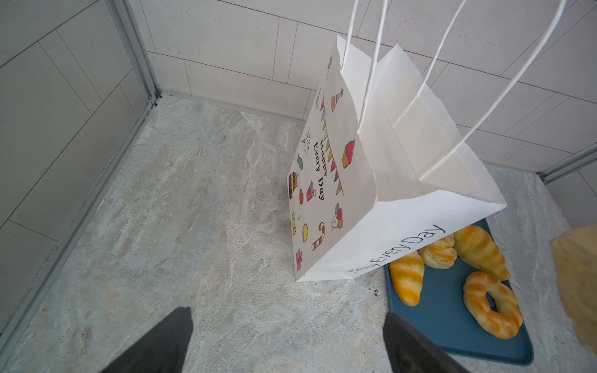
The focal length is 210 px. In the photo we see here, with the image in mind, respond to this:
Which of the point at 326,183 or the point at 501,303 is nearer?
the point at 326,183

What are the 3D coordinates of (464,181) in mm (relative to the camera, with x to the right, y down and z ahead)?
(152, -13, 180)

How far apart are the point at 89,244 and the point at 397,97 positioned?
50.4 cm

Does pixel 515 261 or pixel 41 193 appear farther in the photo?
pixel 515 261

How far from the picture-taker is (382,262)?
0.947 ft

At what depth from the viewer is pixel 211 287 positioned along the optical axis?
34.3cm

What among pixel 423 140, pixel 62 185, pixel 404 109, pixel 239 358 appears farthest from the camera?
pixel 62 185

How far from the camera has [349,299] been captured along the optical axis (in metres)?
0.373

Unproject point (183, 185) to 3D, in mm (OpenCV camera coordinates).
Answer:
(-211, -22, 420)

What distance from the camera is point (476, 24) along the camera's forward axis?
393 mm

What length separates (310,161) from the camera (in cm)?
31.2

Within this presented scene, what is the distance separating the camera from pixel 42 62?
0.310 m

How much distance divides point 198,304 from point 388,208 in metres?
0.314

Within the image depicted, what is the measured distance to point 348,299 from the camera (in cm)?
37.3

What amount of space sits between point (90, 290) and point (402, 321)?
1.384 ft

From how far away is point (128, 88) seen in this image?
1.579 ft

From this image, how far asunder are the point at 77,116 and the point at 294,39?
0.435 meters
